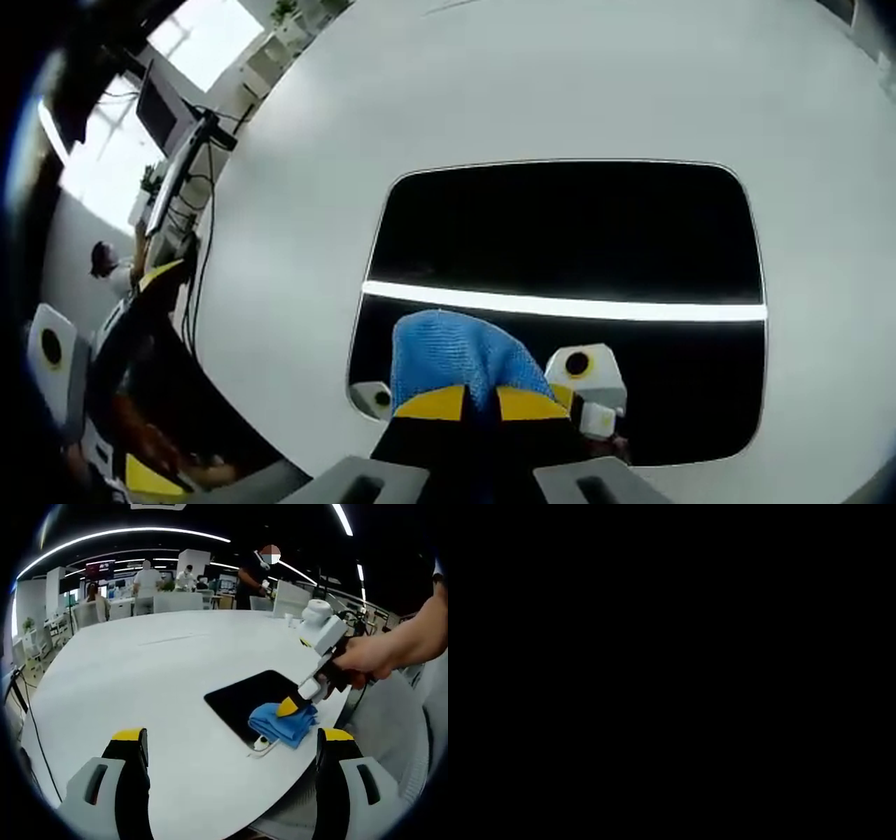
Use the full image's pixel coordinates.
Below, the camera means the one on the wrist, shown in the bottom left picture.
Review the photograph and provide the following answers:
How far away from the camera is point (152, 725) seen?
22.9cm

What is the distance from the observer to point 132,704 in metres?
0.259

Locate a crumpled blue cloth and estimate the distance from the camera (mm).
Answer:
(285, 723), 225 mm

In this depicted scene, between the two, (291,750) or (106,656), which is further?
(106,656)

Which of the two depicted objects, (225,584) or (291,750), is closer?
(291,750)

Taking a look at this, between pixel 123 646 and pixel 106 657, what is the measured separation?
10.5 cm

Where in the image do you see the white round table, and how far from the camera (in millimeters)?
(154, 679), 343 millimeters

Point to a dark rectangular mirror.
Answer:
[244,694]

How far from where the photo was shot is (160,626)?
2.428ft

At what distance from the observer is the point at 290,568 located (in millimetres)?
4087

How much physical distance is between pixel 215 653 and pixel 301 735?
38.1 centimetres

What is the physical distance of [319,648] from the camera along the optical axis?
0.174 meters

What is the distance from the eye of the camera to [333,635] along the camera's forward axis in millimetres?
162

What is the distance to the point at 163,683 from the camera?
1.095 feet

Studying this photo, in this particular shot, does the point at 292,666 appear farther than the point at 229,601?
No

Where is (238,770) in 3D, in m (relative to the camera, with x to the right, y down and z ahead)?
(0.013, 0.147, 0.183)

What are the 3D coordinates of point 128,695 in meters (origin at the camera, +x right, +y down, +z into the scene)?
(-0.230, 0.058, 0.276)

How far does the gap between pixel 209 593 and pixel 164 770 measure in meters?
3.842

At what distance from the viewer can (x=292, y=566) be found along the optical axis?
161.47 inches

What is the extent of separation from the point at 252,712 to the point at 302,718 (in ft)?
0.296
